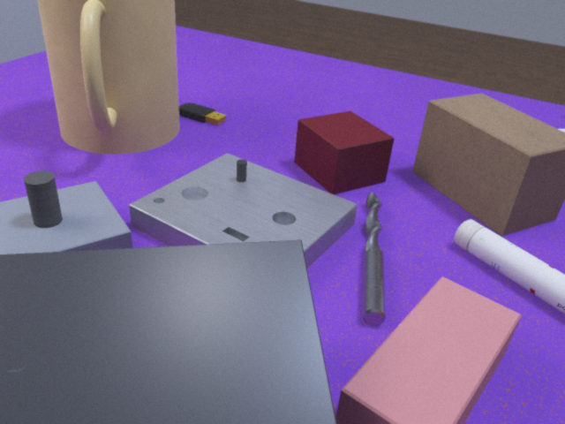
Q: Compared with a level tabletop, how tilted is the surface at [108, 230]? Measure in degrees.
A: 0°
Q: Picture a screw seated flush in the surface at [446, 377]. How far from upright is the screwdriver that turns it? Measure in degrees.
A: 0°
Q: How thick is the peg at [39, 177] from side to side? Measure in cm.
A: 1.3 cm
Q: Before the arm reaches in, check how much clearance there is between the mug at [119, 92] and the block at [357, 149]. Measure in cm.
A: 9.0 cm
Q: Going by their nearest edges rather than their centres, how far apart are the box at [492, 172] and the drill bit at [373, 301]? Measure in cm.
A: 4.7 cm
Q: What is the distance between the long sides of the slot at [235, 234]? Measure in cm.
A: 0.5 cm
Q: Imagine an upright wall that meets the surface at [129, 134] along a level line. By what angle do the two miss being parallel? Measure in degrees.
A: 0°
